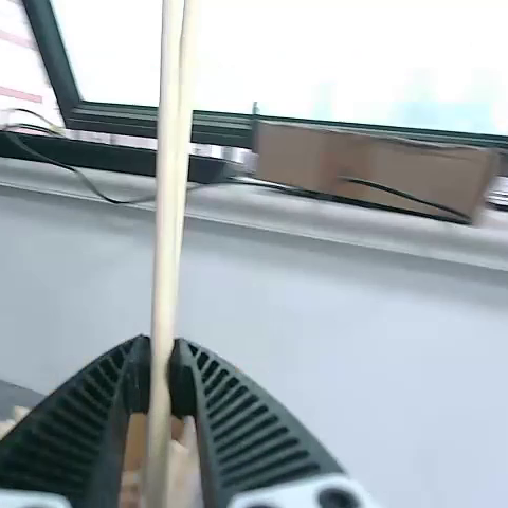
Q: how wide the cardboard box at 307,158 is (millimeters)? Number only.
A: 49
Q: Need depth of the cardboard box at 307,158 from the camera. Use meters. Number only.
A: 0.380
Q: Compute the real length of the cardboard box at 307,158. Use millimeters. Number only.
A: 168
